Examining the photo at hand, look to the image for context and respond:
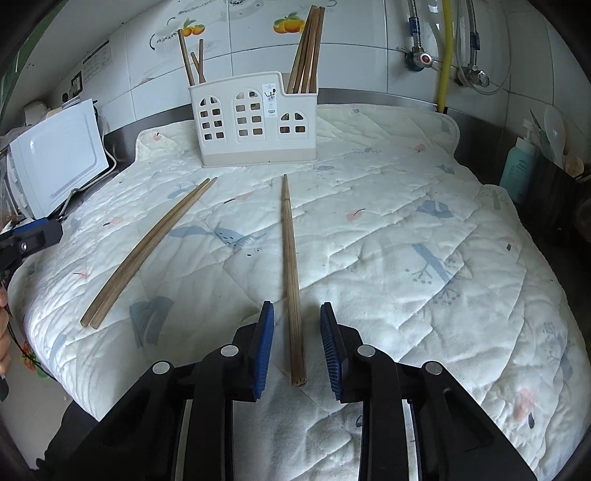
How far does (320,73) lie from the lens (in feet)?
1.191

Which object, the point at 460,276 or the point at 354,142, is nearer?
the point at 460,276

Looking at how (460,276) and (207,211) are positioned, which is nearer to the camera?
(460,276)

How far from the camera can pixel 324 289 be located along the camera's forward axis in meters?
0.145

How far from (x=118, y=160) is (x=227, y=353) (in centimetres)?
78.9

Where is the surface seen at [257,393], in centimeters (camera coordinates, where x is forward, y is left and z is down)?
(6.5, 1.3, 4.7)

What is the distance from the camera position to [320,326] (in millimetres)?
120

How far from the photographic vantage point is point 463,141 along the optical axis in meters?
0.359

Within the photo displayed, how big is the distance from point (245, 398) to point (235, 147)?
1.104ft

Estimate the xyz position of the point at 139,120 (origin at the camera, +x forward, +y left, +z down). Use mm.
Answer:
(456, 446, -378)

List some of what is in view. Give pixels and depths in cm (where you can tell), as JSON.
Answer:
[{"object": "cream house-shaped utensil holder", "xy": [258, 118], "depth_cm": 28.4}, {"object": "teal bottle", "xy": [518, 171]}, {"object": "valve", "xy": [425, 59]}]

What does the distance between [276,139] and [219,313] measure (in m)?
0.267

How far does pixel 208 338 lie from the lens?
0.120 metres

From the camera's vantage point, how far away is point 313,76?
0.236 metres

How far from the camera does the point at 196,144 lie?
1.504 ft

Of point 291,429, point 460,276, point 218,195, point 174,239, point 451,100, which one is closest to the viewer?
point 291,429

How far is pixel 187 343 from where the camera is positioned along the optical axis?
0.381ft

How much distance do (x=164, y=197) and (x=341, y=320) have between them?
275 mm
